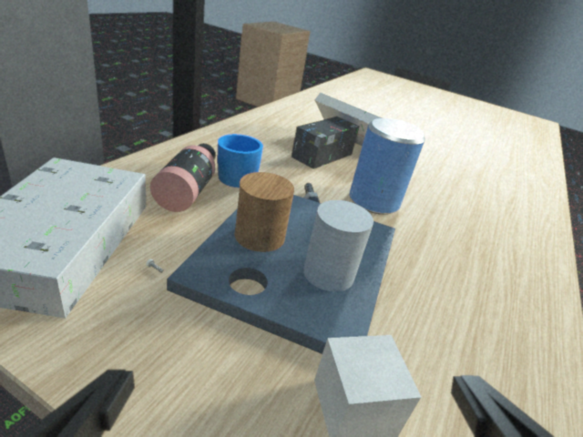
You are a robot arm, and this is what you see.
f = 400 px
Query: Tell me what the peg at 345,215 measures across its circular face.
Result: 2.0 inches.
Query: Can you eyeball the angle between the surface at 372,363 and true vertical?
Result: 90°.
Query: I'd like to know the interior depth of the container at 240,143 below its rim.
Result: 2.0 inches.
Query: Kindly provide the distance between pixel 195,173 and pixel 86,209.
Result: 5.0 inches.
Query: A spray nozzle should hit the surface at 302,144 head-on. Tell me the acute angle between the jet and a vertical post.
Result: 90°.
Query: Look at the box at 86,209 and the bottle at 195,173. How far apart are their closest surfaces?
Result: 0.2 inches.
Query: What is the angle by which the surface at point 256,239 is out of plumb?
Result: 0°.
